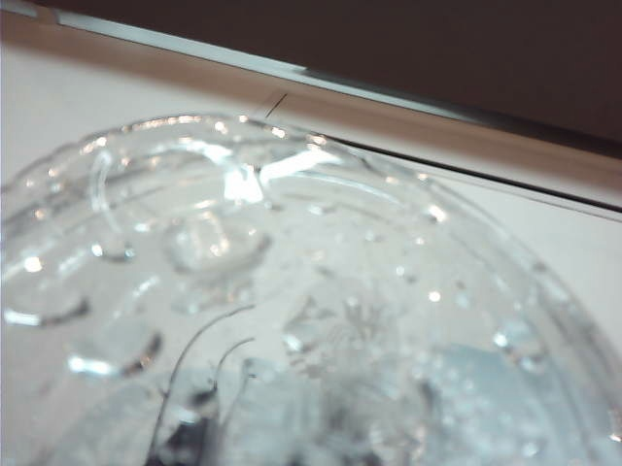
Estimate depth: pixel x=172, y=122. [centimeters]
Somewhere near 37.7 cm.
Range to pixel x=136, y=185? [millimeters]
Depth: 292 mm.
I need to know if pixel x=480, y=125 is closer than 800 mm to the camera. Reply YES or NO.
YES
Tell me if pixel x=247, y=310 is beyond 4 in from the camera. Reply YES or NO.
YES
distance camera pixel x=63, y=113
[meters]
It's about 0.363 m away.
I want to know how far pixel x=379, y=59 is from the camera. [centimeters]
Its depth is about 48.4 cm.
